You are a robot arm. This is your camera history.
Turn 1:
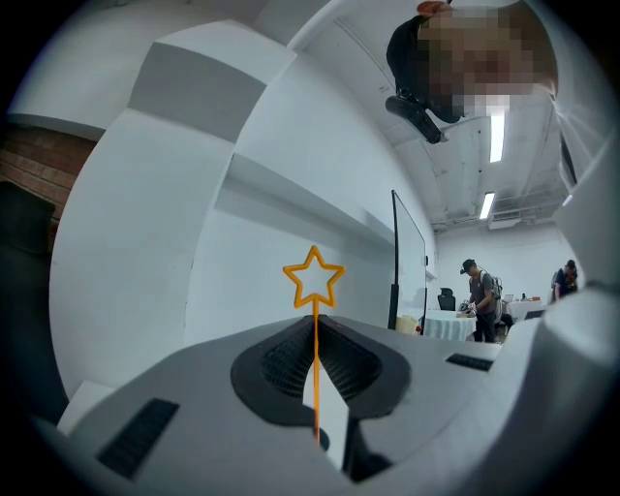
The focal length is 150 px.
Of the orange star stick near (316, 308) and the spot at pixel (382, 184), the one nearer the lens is the orange star stick near (316, 308).
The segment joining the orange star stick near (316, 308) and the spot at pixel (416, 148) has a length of 102.7 in.
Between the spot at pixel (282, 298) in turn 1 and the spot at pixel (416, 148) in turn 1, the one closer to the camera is the spot at pixel (282, 298) in turn 1.
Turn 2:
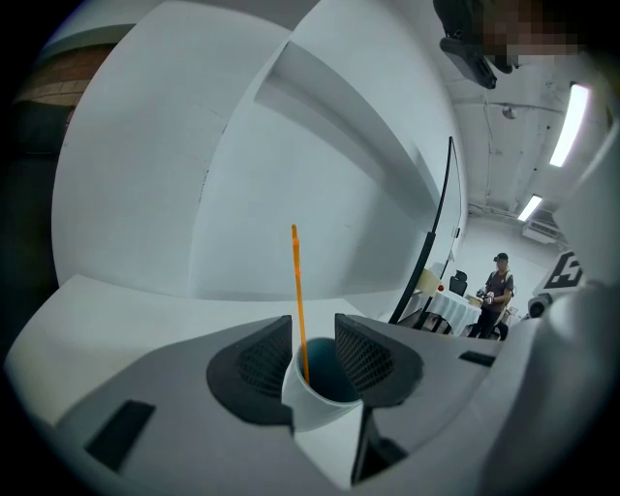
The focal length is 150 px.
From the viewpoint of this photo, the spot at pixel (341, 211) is 25.6 in away.
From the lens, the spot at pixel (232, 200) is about 16.2 in away.
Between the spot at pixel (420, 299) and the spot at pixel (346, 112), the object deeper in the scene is the spot at pixel (420, 299).
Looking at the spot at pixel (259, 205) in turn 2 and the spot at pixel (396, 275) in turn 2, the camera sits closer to the spot at pixel (259, 205) in turn 2.
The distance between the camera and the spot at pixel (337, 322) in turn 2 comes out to 3.9 in.
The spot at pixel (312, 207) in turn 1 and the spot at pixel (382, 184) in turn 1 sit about 32.7 in from each other.
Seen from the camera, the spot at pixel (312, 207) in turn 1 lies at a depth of 28.1 in.
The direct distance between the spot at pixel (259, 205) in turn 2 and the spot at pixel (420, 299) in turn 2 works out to 116.0 in.
